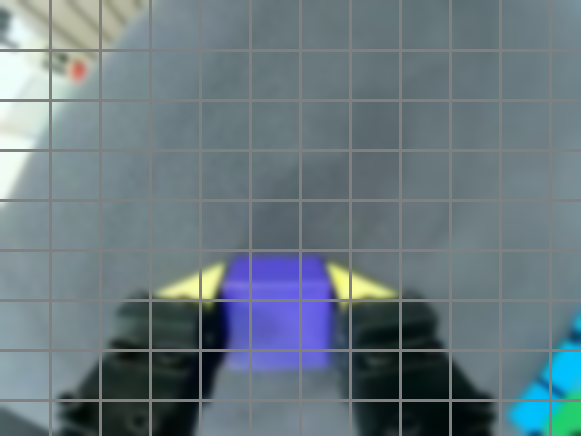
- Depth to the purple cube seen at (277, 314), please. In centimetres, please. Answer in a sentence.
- The purple cube seen at (277, 314) sits about 9 cm away.
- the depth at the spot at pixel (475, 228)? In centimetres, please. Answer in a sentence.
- The depth is 12 cm.
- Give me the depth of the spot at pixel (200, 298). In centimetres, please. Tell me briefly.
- About 9 cm.
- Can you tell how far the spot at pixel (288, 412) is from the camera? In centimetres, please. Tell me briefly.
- Roughly 13 cm from the viewpoint.
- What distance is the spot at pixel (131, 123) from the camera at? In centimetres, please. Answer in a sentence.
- I'd say 10 cm.
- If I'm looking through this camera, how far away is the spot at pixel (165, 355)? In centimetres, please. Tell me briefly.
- Looks like 7 cm.
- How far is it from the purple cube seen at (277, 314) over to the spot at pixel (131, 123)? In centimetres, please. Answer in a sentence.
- My estimate is 8 cm.
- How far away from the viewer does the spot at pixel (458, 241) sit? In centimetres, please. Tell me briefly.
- Around 12 cm.
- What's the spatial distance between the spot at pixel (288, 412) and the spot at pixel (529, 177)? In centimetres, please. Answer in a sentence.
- It comes to 15 cm.
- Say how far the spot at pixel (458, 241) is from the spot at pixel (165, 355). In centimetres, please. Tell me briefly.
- roughly 11 cm
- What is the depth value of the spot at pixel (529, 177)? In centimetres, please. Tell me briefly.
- Looks like 12 cm.
